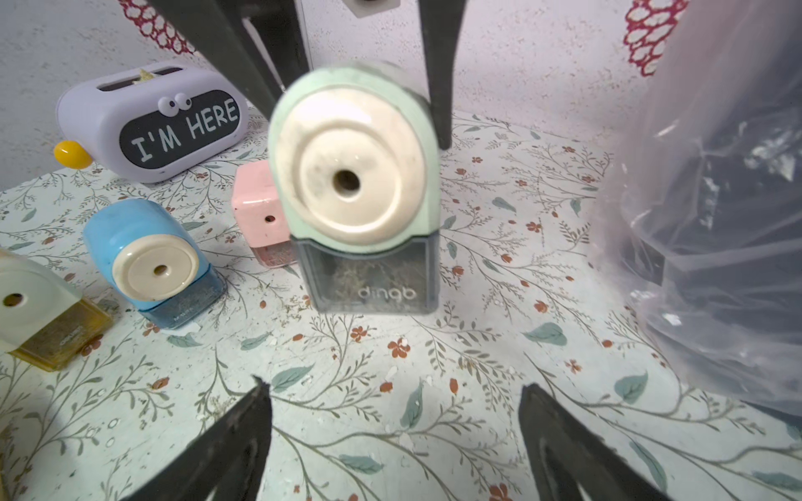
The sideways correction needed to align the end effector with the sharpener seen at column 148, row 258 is 6.9 inches left.
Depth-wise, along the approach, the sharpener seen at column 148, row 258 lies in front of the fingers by 4.2 inches.
